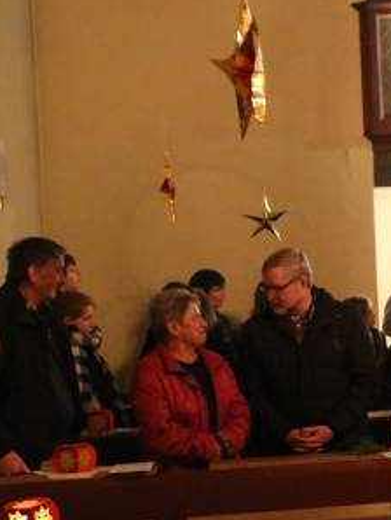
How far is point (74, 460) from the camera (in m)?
5.164
